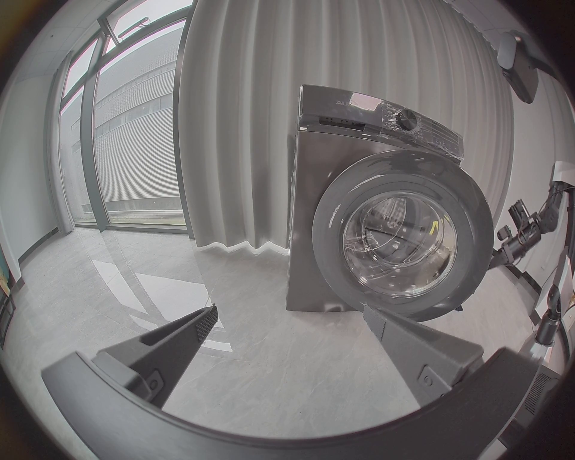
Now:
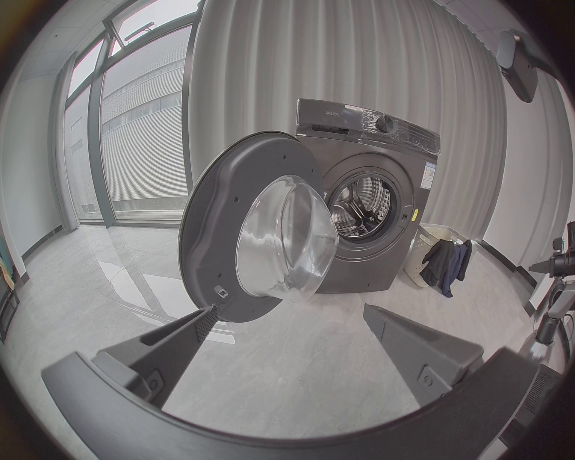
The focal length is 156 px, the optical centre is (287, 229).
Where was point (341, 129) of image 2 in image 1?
[355, 124]
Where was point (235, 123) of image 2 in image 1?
[229, 121]
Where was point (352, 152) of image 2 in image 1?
[369, 153]
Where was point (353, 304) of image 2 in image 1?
[359, 325]
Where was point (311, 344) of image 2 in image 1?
[313, 372]
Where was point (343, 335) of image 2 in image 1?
[349, 361]
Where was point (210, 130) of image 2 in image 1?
[203, 128]
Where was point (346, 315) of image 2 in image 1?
[353, 337]
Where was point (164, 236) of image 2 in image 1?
[157, 241]
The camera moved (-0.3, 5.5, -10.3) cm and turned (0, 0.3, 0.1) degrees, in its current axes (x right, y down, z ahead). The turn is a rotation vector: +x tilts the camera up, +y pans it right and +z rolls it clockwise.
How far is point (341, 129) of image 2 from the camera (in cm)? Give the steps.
In image 1: (355, 124)
Lens distortion: too large to triangulate
Estimated depth ≈ 43.6 cm
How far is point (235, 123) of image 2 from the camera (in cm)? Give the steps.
In image 1: (229, 121)
Lens distortion: too large to triangulate
Estimated depth ≈ 86.3 cm
